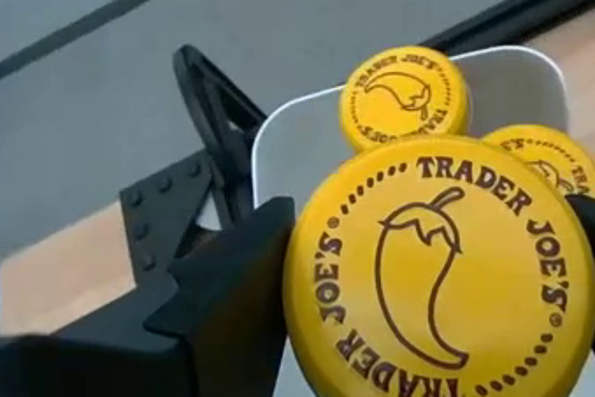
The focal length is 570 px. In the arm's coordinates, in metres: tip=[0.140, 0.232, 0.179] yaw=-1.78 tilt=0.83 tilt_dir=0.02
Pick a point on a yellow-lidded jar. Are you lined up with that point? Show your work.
Yellow-lidded jar: pixel (544, 144)
Going straight down, the gripper lands at: (424, 230)
Offset right in the image ≈ 0.029 m
Offset up in the image ≈ 0.044 m
Image right, in the arm's axes = (cos(yaw), sin(yaw)) = (cos(-1.78), sin(-1.78)) = (-0.208, -0.978)
Image up, in the arm's axes = (-sin(yaw), cos(yaw)) = (0.978, -0.208)
Move = offset right × image right + offset up × image up = 0.029 × (-0.208, -0.978) + 0.044 × (0.978, -0.208) = (0.037, -0.038) m
New position = tip + move = (0.140, 0.232) + (0.037, -0.038) = (0.177, 0.194) m
Length of the move = √(0.037² + (-0.038)²) = 0.053 m
Lined up (within 0.02 m)? 0.053 ≥ 0.02, so no
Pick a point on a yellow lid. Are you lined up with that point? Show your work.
Yellow lid: pixel (439, 290)
Going straight down, the gripper lands at: (424, 230)
Offset right in the image ≈ 0.005 m
Offset up in the image ≈ -0.015 m
Image right, in the arm's axes = (cos(yaw), sin(yaw)) = (cos(-1.78), sin(-1.78)) = (-0.208, -0.978)
Image up, in the arm's axes = (-sin(yaw), cos(yaw)) = (0.978, -0.208)
Move = offset right × image right + offset up × image up = 0.005 × (-0.208, -0.978) + (-0.015) × (0.978, -0.208) = (-0.016, -0.002) m
New position = tip + move = (0.140, 0.232) + (-0.016, -0.002) = (0.124, 0.230) m
Length of the move = √((-0.016)² + (-0.002)²) = 0.016 m
Lined up (within 0.02 m)? 0.016 < 0.02, so yes
